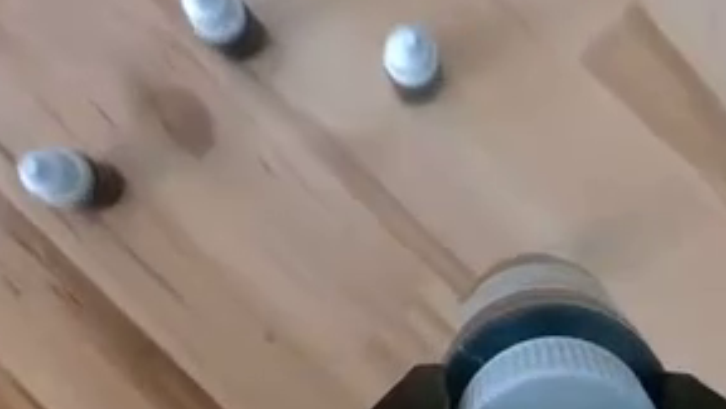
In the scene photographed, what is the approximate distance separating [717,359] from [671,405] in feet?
0.721

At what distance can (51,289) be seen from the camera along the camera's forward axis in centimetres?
32.1

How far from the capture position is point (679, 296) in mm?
291

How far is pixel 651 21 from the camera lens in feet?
0.997

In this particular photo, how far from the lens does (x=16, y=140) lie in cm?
32.7

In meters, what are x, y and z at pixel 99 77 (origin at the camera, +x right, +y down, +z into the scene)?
(-0.095, -0.046, 0.328)

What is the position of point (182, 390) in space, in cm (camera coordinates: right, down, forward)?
(-6.5, 6.9, 31.2)

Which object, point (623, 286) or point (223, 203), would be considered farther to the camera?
point (223, 203)

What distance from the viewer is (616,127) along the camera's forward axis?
0.302 meters

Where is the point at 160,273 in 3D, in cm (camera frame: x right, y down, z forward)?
(-7.3, 2.6, 31.8)

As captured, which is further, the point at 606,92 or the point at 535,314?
the point at 606,92

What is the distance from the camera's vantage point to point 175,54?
32.5 centimetres

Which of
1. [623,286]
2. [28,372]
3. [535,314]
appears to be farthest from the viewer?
[28,372]

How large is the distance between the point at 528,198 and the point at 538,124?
0.092 ft

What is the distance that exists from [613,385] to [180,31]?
269 millimetres

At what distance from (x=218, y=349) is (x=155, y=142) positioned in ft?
0.264

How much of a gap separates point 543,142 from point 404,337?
90 millimetres

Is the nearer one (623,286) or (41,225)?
(623,286)

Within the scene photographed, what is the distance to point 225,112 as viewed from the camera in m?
0.322

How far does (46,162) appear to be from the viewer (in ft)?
0.937

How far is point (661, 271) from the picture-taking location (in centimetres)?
29.3

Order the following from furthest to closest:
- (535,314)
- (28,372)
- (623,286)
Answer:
(28,372)
(623,286)
(535,314)

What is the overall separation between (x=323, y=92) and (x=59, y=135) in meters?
0.099
